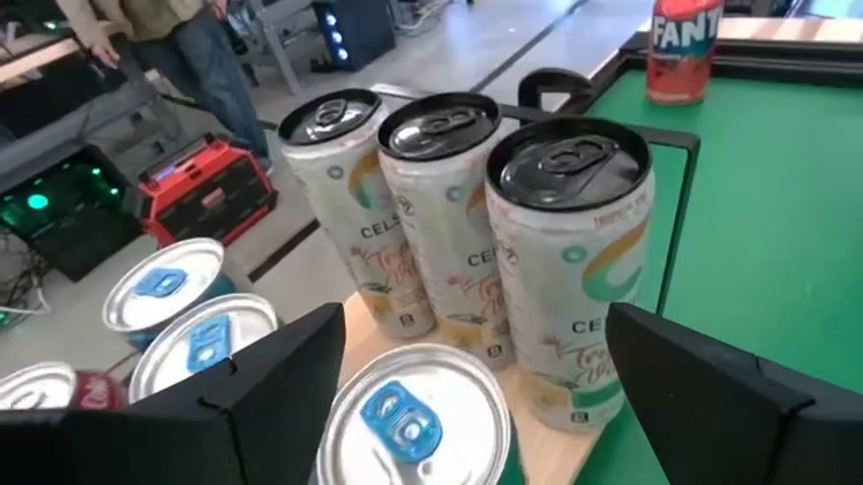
For a straight-on approach to the red Coca-Cola can @ (46, 385), shift the end effector 164 mm to the left and 54 mm down.
Right now, the black-topped can @ (438, 135) is 98 mm from the gripper tips.
Counting only the direction the gripper points, the red Coca-Cola can @ (46, 385) is ahead of the jaw tips by 44 mm.
